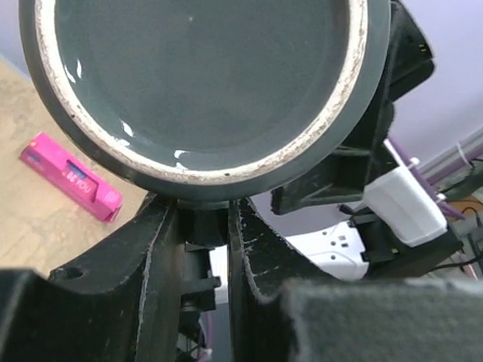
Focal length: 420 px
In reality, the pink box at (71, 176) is 5.0 cm wide.
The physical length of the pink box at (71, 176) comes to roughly 16.3 cm.
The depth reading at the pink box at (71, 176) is 63.0 cm.
